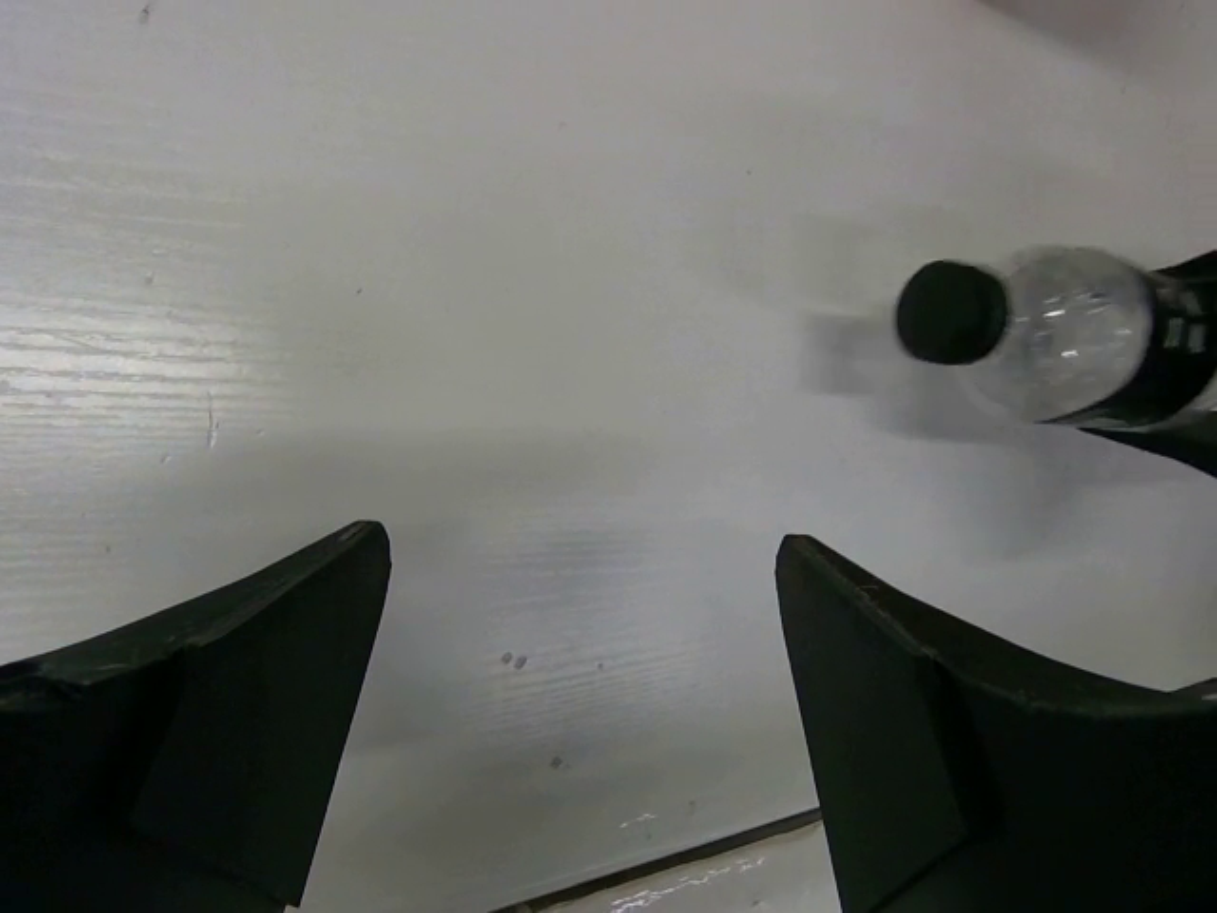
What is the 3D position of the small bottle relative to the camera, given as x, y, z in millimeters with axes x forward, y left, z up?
(234, -148, 40)
